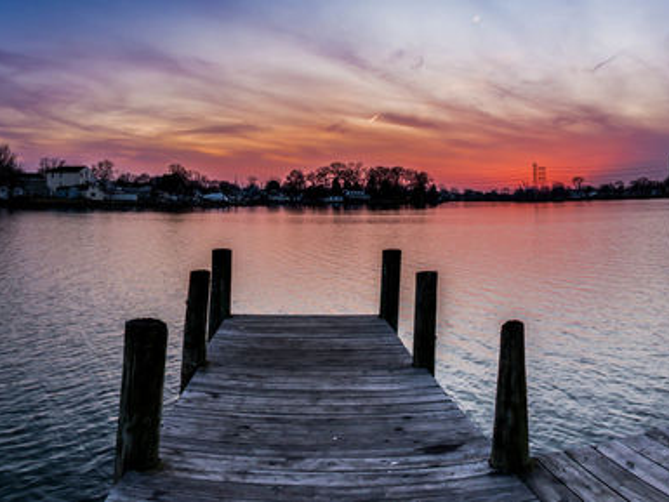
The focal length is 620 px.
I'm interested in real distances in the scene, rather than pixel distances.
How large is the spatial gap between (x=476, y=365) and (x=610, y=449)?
968cm

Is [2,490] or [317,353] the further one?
[317,353]

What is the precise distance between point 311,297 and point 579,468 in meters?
21.1

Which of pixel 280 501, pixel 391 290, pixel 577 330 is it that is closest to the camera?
pixel 280 501

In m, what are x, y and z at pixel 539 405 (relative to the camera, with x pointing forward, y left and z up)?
(13.44, -4.07, -3.15)

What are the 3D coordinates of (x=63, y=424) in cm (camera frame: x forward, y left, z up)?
(1087, 505, -326)

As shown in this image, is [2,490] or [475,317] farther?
[475,317]

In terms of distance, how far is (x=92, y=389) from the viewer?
1277 centimetres

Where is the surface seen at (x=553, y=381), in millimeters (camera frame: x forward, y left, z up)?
(15254, -4923, -3002)

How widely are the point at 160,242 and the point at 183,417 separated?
49.4m

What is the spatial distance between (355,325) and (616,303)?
17.3 metres

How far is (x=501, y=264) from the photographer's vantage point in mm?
40473

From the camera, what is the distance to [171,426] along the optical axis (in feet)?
21.9

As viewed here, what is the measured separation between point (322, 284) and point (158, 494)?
26332 millimetres

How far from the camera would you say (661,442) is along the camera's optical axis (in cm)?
720

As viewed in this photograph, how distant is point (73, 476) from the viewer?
9089 millimetres

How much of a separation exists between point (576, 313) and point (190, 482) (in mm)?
21179

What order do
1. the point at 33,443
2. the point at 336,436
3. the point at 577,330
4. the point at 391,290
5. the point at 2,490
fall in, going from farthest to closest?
1. the point at 577,330
2. the point at 391,290
3. the point at 33,443
4. the point at 2,490
5. the point at 336,436

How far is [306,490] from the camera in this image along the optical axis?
5509 millimetres

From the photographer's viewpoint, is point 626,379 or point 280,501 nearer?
point 280,501

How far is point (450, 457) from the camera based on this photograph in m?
6.36

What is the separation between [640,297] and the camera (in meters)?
27.8

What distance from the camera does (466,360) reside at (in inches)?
665
